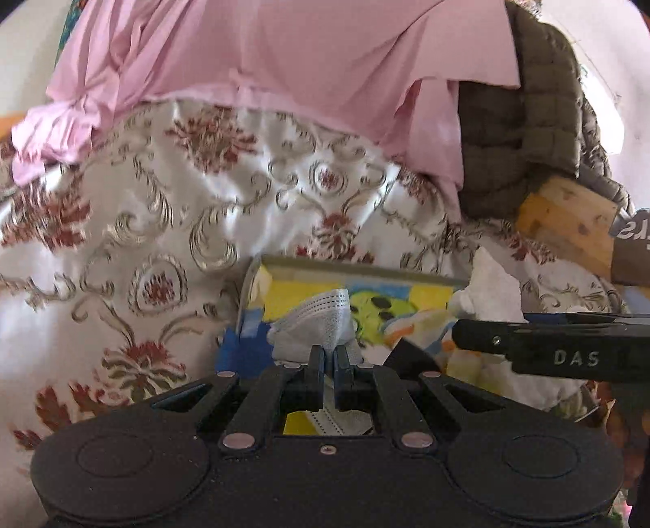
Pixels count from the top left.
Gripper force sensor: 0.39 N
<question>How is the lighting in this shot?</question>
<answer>Soft indoor light, brighter at upper right</answer>
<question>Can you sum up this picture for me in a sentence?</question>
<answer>A black gripper holds a pleated face mask over a box of colourful items, with a patterned bedspread and pink fabric behind it.</answer>
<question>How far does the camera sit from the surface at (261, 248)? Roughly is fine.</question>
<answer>That's 35 cm.</answer>
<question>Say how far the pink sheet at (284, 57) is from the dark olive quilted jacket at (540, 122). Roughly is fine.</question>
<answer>They're about 65 cm apart.</answer>
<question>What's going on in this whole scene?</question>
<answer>A black gripper is in the foreground with a pleated face mask at its jaws, above an open box holding colourful items. Behind it is a cream fabric with red floral and scroll patterns, with a pink cloth draped over the top. A dark quilted garment and some wooden surfaces are visible toward the right.</answer>
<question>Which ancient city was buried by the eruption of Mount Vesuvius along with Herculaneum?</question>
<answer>Pompeii</answer>
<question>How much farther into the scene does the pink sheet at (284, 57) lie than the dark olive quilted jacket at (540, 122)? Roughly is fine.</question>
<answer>17 cm farther.</answer>
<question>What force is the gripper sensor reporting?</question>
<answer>The gripper force sensor reads 0.39 N.</answer>
